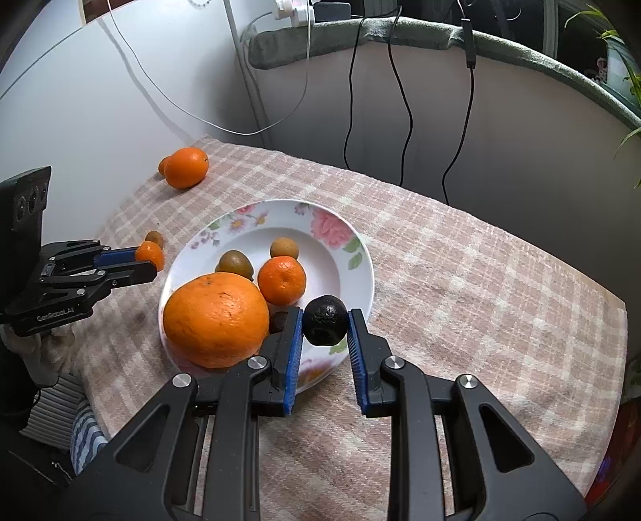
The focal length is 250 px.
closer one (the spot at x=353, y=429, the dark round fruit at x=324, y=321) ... The dark round fruit at x=324, y=321
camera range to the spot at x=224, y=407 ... 55 mm
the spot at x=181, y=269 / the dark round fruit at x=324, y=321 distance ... 161 mm
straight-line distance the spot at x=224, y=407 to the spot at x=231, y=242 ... 190 mm
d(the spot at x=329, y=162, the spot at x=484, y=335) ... 447 mm
